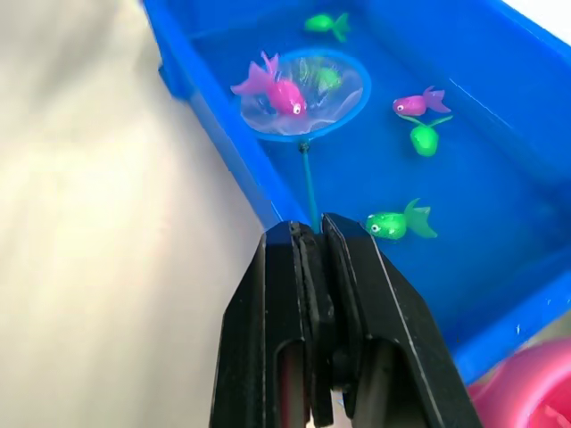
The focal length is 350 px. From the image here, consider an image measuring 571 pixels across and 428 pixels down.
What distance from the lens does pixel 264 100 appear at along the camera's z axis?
0.207 metres

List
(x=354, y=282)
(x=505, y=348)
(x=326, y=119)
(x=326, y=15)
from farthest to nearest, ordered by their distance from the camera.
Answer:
(x=326, y=15)
(x=326, y=119)
(x=505, y=348)
(x=354, y=282)

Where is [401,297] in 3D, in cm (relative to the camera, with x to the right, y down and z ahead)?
(2.0, 1.5, 6.2)

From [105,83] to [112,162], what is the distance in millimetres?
97

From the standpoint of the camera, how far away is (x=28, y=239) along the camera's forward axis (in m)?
0.233

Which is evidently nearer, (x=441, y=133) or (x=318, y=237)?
(x=318, y=237)

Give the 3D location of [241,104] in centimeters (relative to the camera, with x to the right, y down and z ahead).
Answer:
(-2.7, -6.5, 21.2)

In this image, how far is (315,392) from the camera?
0.209 feet

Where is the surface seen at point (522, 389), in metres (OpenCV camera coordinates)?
(0.085, 0.064, 0.124)

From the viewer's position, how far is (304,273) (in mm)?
69

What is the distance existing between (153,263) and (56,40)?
0.279 metres

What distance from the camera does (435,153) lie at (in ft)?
0.778

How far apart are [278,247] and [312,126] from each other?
0.434 ft

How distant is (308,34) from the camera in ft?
0.950

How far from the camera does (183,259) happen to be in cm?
22.8

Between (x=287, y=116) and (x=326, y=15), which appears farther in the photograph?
(x=326, y=15)

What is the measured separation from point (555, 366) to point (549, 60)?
0.549 ft

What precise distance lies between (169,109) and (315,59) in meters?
0.146

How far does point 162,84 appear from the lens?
308 millimetres

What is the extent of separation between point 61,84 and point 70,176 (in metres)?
0.112

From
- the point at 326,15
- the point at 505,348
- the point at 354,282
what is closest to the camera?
the point at 354,282

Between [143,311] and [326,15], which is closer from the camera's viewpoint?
[143,311]

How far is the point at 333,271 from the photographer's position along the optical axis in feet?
0.232
